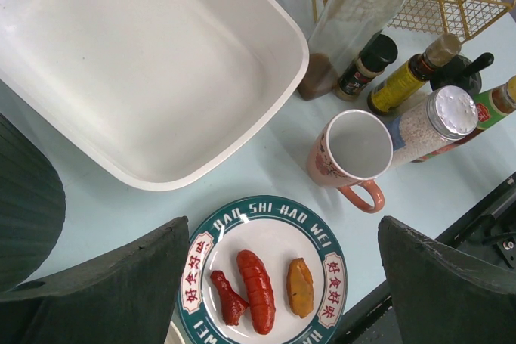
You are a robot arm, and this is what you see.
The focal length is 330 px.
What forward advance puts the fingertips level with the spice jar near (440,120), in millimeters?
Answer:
Around 185 mm
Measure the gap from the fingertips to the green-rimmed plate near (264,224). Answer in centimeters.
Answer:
Around 25.6 cm
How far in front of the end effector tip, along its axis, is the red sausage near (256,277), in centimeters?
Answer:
Around 7.0 cm
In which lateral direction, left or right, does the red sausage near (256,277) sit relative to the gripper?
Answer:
Left
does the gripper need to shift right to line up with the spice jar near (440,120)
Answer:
Yes
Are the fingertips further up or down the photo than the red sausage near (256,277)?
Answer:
Up
